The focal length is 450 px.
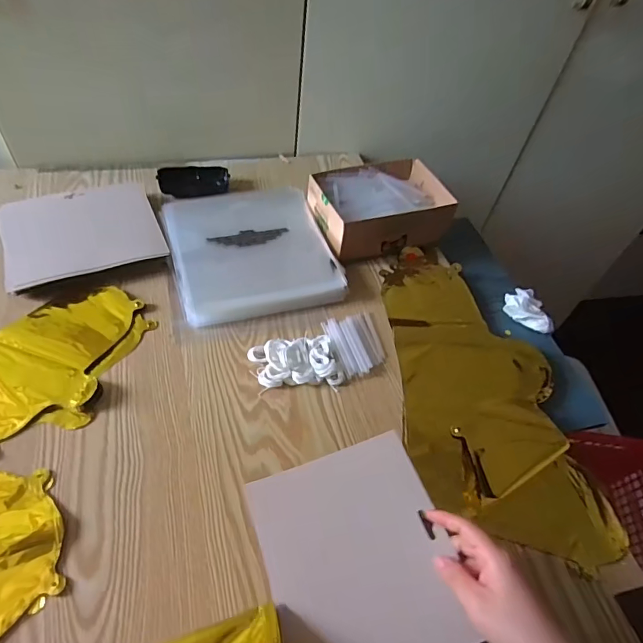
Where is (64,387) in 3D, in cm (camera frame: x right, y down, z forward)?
(-28.7, 7.5, 47.5)

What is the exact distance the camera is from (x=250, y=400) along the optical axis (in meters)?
0.50

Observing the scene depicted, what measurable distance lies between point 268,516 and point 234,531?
0.118 feet

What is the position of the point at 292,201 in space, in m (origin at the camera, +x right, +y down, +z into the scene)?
(-0.048, -0.181, 0.713)

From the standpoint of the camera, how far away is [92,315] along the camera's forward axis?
0.55 meters

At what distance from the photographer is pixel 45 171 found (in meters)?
0.73

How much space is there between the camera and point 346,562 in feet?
1.27

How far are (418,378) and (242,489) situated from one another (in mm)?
250

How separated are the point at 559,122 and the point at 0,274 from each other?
1.33 meters

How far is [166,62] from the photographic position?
0.71 metres

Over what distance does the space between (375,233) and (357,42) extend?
0.38m

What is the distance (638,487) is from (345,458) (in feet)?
2.37

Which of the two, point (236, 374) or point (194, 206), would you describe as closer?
point (236, 374)

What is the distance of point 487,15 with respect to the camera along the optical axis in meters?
0.82

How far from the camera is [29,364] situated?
0.49 meters

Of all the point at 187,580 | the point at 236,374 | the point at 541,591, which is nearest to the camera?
the point at 187,580

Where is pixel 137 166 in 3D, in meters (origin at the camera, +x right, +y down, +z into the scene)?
(-0.317, -0.260, 0.776)

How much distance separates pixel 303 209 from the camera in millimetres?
699

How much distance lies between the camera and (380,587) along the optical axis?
1.235ft

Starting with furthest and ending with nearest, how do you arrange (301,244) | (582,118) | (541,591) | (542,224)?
(542,224), (582,118), (301,244), (541,591)

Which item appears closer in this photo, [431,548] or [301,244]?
[431,548]

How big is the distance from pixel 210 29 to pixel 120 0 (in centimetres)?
12.4

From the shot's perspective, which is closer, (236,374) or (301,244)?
(236,374)
